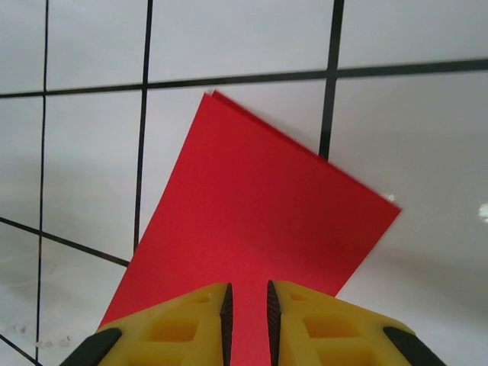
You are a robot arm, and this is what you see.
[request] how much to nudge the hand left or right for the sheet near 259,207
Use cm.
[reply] right by 0.5
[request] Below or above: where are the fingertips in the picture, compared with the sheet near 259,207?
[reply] below
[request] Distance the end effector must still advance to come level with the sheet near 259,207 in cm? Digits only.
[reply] 4.4
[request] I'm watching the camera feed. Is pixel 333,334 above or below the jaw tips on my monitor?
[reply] below
